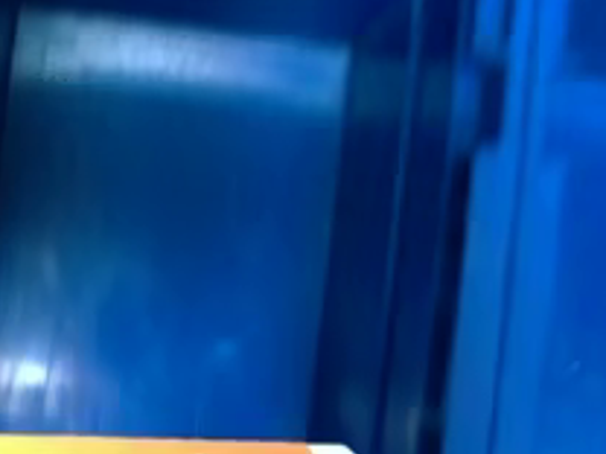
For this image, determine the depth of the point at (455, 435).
148 mm.

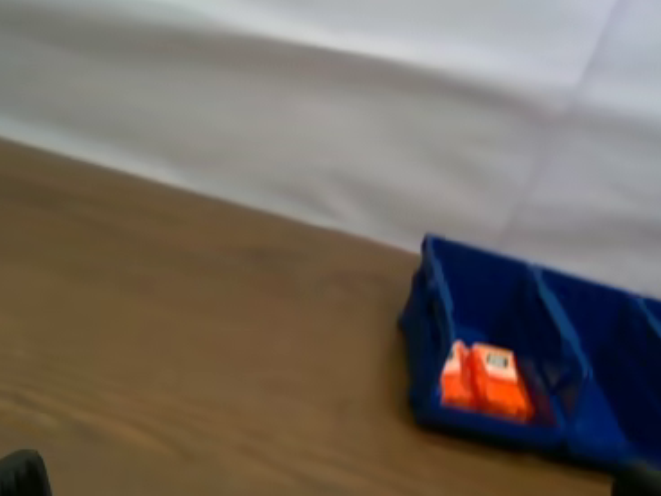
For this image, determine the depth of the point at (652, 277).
655 mm.

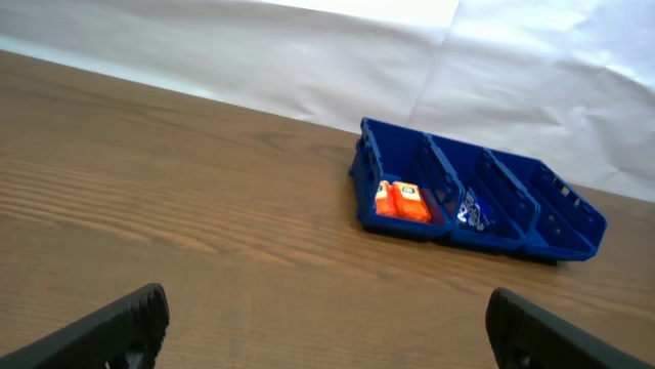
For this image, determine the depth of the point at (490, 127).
619 mm.

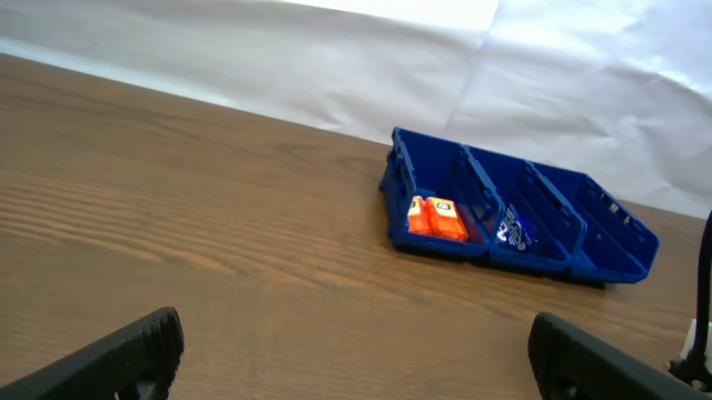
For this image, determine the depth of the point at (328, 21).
522 mm.

